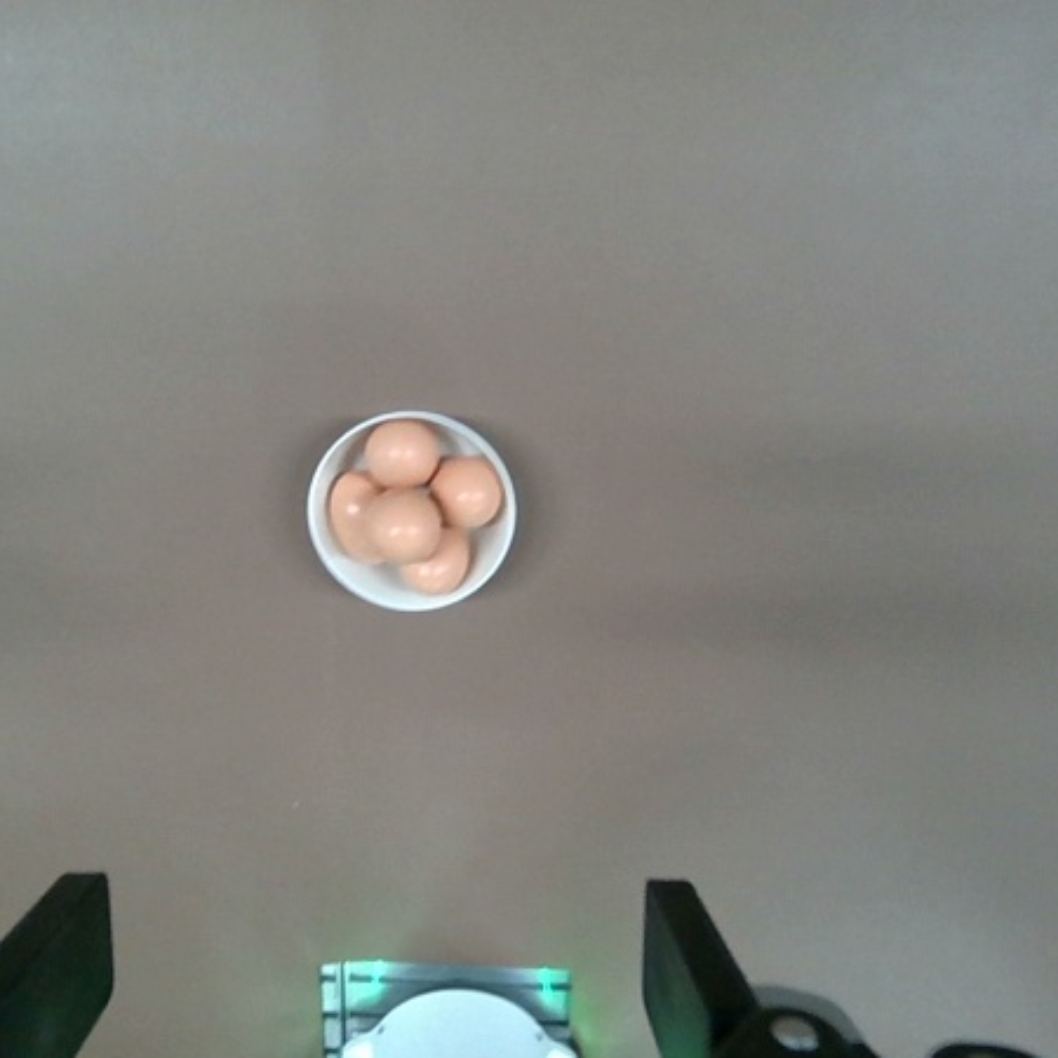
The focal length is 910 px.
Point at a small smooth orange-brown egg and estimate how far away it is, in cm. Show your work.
Pixel: (469, 487)
Endpoints: (466, 457), (466, 527)
Span in pixels = 527 − 457 = 70 px
Actual span ≈ 4.0 cm
Distance from the camera = focal length × actual span ÷ span in pixels = 910 × 4.0 ÷ 70 = 52.0 cm
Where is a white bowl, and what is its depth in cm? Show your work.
Pixel: (379, 586)
Endpoints: (309, 511), (516, 511)
Span in pixels = 516 − 309 = 207 px
Actual span ≈ 12.1 cm
Distance from the camera = focal length × actual span ÷ span in pixels = 910 × 12.1 ÷ 207 = 53.2 cm
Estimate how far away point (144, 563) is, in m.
0.594
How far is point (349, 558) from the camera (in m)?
0.549
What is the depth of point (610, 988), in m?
0.708
